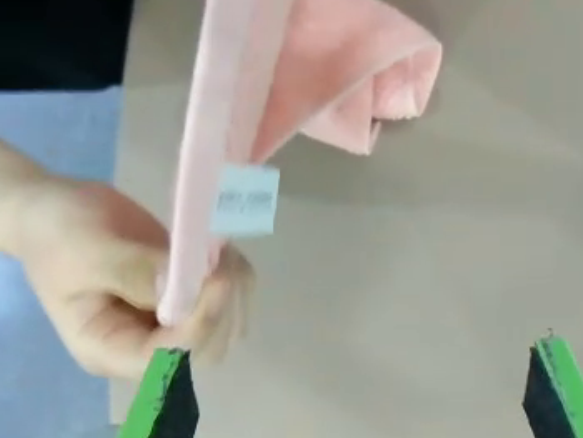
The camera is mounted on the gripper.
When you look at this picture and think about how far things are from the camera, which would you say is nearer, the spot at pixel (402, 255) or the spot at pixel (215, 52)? spot at pixel (215, 52)
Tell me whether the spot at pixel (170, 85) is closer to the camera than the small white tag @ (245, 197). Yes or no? No.
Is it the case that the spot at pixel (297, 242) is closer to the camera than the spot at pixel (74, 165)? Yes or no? Yes.
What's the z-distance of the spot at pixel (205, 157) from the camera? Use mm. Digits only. 201
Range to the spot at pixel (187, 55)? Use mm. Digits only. 650
